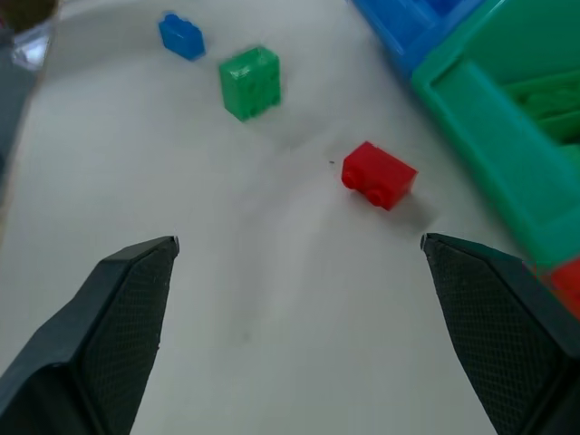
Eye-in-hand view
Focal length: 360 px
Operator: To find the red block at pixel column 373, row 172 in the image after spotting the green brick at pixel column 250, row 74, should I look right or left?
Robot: right
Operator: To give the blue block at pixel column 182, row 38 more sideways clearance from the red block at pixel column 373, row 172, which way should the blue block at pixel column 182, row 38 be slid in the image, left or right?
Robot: left
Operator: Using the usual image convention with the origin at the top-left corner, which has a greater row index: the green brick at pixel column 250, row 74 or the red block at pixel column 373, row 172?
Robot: the red block
